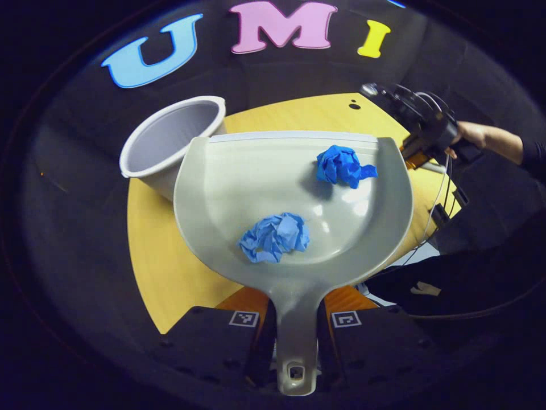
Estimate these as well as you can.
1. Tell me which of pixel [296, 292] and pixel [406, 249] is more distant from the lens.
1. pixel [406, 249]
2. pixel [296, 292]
1
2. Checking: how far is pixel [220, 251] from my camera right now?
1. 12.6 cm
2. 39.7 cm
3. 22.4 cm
1
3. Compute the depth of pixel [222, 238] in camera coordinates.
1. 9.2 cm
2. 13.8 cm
2
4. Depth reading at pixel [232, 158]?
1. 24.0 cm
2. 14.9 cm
2
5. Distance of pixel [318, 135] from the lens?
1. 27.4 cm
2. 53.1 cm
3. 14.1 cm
3
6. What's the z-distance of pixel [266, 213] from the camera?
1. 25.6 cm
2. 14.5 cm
2
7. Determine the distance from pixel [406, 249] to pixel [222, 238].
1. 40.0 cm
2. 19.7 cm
1
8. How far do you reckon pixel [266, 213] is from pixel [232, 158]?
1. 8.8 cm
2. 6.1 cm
2
